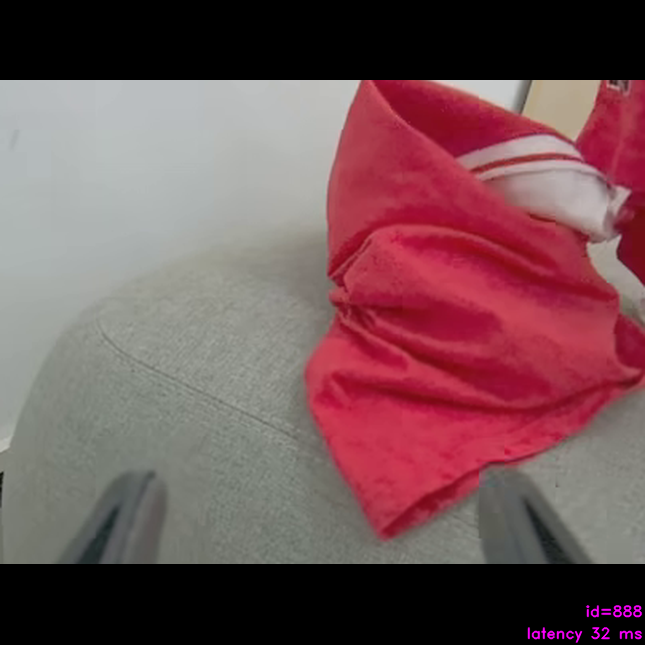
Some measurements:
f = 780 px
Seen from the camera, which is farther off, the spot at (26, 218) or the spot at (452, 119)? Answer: the spot at (26, 218)
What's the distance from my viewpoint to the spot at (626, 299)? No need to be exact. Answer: 467 millimeters
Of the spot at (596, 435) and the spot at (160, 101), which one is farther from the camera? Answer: the spot at (160, 101)
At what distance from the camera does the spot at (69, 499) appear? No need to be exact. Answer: 392 millimeters
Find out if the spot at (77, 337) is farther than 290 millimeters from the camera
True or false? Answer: true
